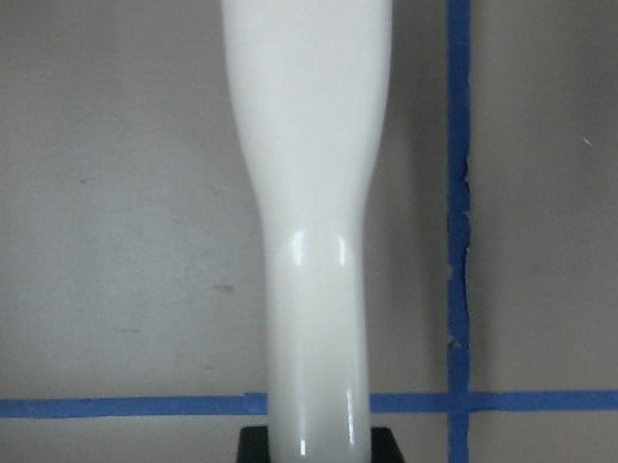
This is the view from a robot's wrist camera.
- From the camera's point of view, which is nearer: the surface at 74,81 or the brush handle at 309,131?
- the brush handle at 309,131
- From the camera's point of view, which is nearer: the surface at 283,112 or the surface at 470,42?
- the surface at 283,112
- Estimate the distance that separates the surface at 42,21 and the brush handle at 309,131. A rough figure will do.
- about 20 centimeters
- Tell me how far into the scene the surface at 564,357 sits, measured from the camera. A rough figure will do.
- about 28 centimeters
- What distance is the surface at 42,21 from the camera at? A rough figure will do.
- about 27 centimeters
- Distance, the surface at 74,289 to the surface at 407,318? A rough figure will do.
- about 16 centimeters
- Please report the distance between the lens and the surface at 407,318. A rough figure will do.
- about 28 centimeters
